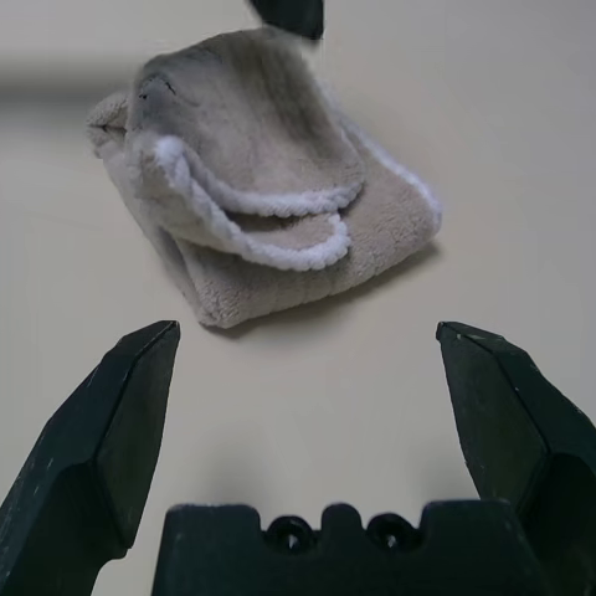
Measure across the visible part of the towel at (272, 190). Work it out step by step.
Actual size ≈ 14.1 cm
Endpoints: (183, 50), (338, 292)
Apparent size = sqrt((338 - 183)^2 + (292 - 50)^2) = 287 px
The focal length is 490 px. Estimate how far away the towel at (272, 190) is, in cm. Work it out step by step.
Depth = focal length * actual size / apparent size = 490 * 14.1 / 287 = 24.1 cm
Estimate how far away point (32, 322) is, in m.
0.20
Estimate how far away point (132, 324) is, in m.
0.21
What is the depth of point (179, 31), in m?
0.39
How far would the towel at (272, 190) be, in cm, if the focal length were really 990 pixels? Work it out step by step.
Depth = focal length * actual size / apparent size = 990 * 14.1 / 287 = 48.6 cm
